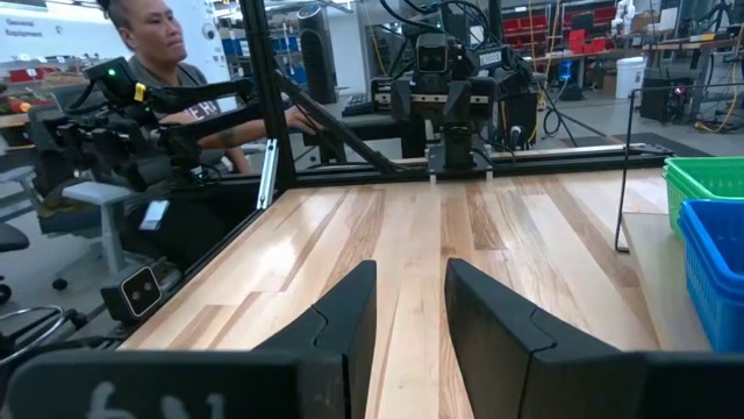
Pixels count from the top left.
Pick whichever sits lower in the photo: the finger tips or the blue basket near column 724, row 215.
The finger tips.
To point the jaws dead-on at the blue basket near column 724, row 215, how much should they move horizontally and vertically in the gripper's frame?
24.1 centimetres to the right, then 4.1 centimetres down.
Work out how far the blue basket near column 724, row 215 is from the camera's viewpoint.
Approximately 26.6 centimetres.
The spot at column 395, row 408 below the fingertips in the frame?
Yes.
